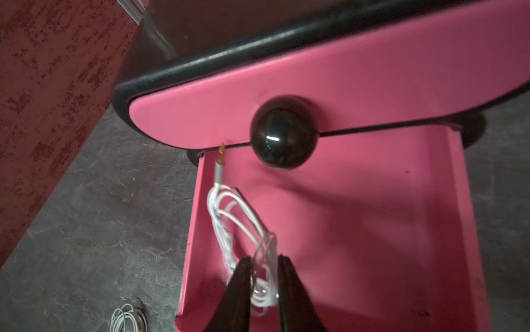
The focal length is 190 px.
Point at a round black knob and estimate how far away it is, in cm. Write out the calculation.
Position in the image: (284, 133)
Endpoints: (251, 146), (314, 120)
Apparent size = √((314 - 251)² + (146 - 120)²) = 68 px
Real size ≈ 2.8 cm
Depth = focal length × real size / apparent size = 190 × 2.8 / 68 = 7.8 cm
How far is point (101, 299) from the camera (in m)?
0.27
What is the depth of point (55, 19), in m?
0.41
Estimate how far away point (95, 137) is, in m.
0.44
